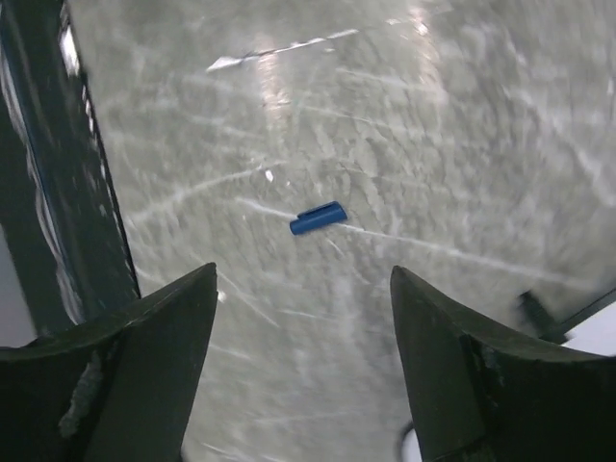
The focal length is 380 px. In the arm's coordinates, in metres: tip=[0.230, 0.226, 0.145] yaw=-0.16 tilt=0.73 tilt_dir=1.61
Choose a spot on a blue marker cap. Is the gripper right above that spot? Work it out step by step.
Blue marker cap: at (328, 214)
Going straight down, the gripper lands at: (342, 225)
Gap right in the image ≈ -0.009 m
Gap up in the image ≈ 0.009 m
Image right, in the arm's axes = (cos(yaw), sin(yaw)) = (cos(-0.16), sin(-0.16)) = (0.987, -0.159)
Image up, in the arm's axes = (-sin(yaw), cos(yaw)) = (0.159, 0.987)
Move = gap right · image right + gap up · image up = -0.009 · (0.987, -0.159) + 0.009 · (0.159, 0.987) = (-0.007, 0.010) m
New position = tip + move = (0.230, 0.226) + (-0.007, 0.010) = (0.223, 0.236) m
Distance to move = √((-0.007)² + 0.010²) = 0.012 m
Lined up (within 0.02 m)? 0.012 < 0.02, so yes
